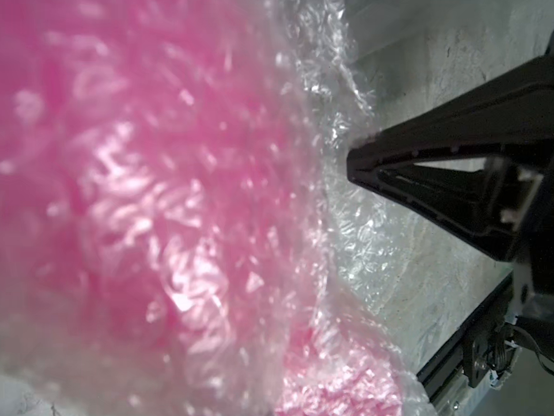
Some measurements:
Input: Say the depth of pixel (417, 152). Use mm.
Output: It's roughly 147 mm from the lens.
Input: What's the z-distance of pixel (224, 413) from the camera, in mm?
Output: That's 70 mm.
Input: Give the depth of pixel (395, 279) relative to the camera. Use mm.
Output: Maybe 251 mm.
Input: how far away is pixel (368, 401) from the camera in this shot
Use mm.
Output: About 130 mm from the camera.
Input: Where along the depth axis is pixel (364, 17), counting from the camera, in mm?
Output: It's about 191 mm away.
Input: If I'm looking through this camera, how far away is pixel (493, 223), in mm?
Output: 151 mm, roughly.
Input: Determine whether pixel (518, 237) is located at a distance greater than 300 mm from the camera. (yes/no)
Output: No.
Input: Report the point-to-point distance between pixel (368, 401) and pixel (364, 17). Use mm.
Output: That's roughly 182 mm.
